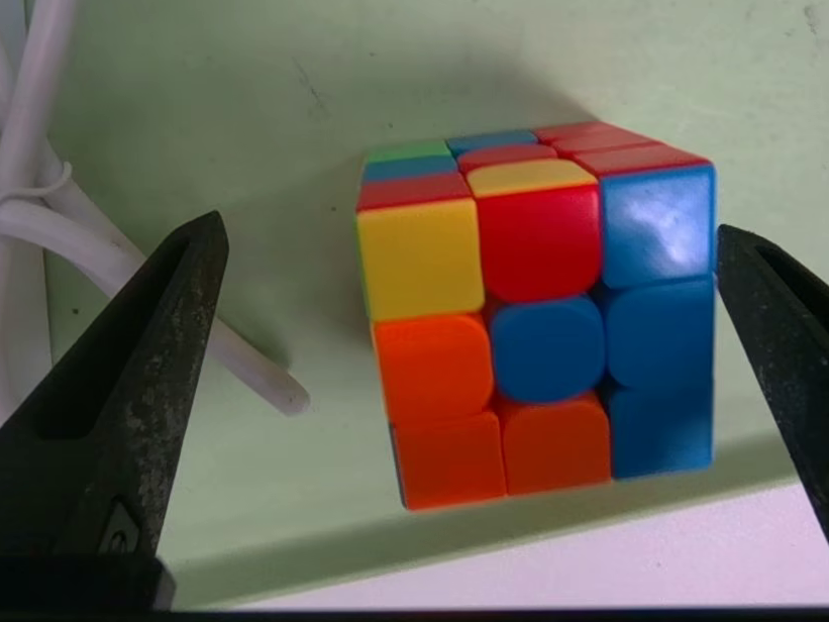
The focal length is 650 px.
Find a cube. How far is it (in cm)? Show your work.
Pixel: (538, 319)
Edge pixels: (371, 331), (713, 290)
Span in the image = √((713 − 371)² + (331 − 290)²) = 344 px
True span ≈ 5.5 cm
Depth = focal length × true span ÷ span in the image = 650 × 5.5 ÷ 344 = 10.4 cm
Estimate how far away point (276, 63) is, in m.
0.142
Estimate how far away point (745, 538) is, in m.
0.192
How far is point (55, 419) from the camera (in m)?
0.078
